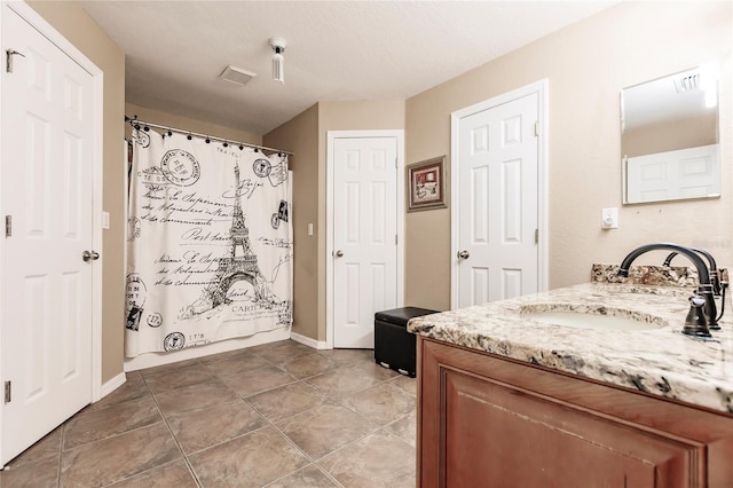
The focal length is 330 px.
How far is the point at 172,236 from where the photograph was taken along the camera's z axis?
2.75 meters

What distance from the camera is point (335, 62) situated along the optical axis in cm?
250

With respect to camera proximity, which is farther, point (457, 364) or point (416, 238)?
point (416, 238)

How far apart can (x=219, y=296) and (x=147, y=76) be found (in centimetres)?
193

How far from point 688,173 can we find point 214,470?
258cm

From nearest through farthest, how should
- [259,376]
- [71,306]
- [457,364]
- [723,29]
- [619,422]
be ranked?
1. [619,422]
2. [457,364]
3. [723,29]
4. [71,306]
5. [259,376]

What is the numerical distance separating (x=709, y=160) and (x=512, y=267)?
1104mm

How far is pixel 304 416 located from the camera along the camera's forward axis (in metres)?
1.88

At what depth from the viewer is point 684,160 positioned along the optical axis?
1.61 meters

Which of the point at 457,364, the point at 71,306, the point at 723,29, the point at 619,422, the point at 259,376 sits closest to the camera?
the point at 619,422

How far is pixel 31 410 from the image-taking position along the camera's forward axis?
1.56m

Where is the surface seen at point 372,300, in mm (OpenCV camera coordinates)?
(60, 539, 3129)

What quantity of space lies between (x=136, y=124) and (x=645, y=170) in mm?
3405

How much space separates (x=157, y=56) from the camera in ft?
7.93

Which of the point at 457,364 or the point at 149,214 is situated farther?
the point at 149,214

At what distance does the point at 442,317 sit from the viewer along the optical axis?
2.56ft

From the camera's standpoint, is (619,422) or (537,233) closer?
(619,422)

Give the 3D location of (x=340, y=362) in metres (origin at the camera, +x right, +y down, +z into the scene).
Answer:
(-0.22, 1.00, 2.79)

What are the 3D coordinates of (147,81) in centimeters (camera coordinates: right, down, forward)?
(-186, -138, 279)

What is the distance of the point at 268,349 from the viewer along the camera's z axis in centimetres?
315

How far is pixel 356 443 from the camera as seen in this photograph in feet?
5.30

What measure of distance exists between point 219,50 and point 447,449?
9.00 ft

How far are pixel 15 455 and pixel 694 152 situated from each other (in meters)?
3.44
